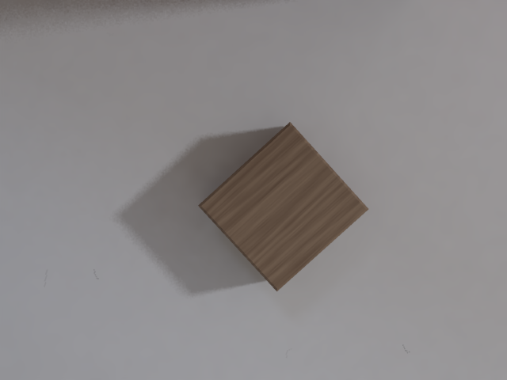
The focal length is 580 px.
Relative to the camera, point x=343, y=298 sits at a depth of 23cm.
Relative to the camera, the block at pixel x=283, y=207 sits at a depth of 21cm.
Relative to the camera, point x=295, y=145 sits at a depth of 21cm.
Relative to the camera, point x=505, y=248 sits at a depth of 23cm.
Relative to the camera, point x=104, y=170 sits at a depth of 23cm.
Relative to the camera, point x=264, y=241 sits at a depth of 21cm.
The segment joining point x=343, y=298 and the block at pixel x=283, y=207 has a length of 5cm.
